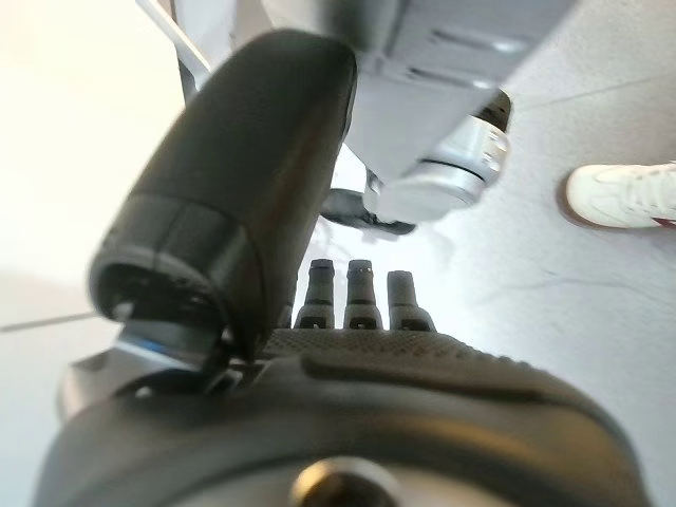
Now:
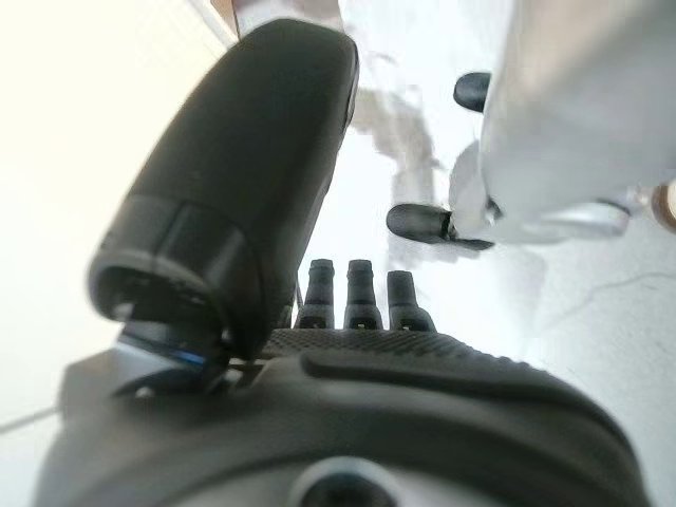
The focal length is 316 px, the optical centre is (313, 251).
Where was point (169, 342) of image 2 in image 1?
on the gripper
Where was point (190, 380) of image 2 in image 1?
on the gripper
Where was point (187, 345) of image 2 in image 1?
on the gripper
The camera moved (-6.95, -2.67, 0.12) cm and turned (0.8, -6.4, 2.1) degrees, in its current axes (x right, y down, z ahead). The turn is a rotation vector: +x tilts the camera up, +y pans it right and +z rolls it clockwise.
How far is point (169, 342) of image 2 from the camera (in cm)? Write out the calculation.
Match in image 1: it moves with the camera, so can't triangulate
Depth by eye ~ 5.6 cm
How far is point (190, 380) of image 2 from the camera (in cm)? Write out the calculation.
Match in image 1: it moves with the camera, so can't triangulate
Depth by eye ~ 5.5 cm
